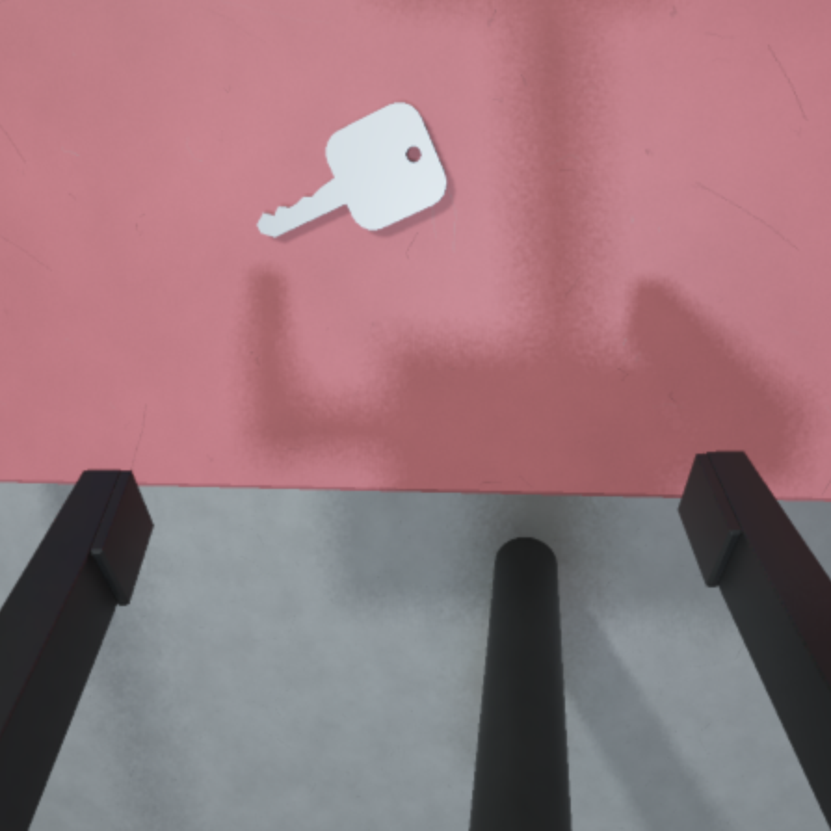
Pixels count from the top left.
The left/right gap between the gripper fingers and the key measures 9 mm to the left.
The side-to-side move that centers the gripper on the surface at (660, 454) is 67 mm to the right.
